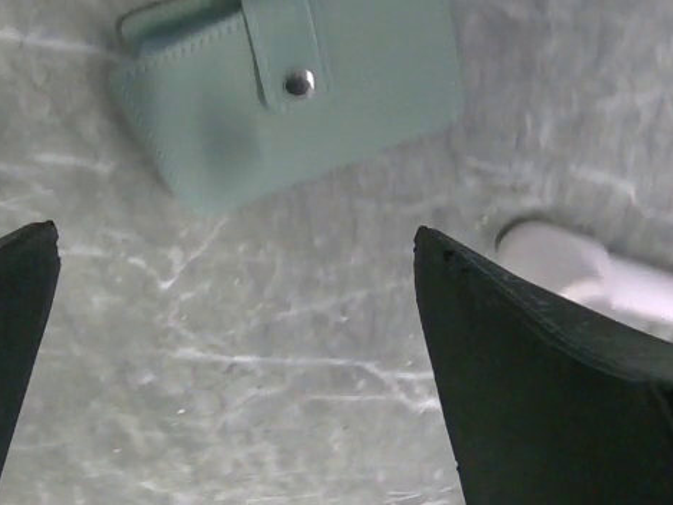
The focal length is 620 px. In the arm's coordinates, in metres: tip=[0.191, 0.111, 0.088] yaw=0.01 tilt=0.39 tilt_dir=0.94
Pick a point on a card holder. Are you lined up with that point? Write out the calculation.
Card holder: at (292, 73)
Where the gripper would land: (196, 119)
Offset right in the picture ~ 0.030 m
Offset up in the picture ~ 0.015 m
Picture right, in the arm's axes = (cos(yaw), sin(yaw)) = (cos(0.01), sin(0.01)) = (1.000, 0.010)
Picture up, in the arm's axes = (-sin(yaw), cos(yaw)) = (-0.010, 1.000)
Move = offset right * picture right + offset up * picture up = 0.030 * (1.000, 0.010) + 0.015 * (-0.010, 1.000) = (0.030, 0.015) m
Goal = tip + move = (0.191, 0.111) + (0.030, 0.015) = (0.221, 0.126) m
Distance to move = sqrt(0.030**2 + 0.015**2) = 0.034 m
Lined up (within 0.02 m)? 0.034 >= 0.02, so no
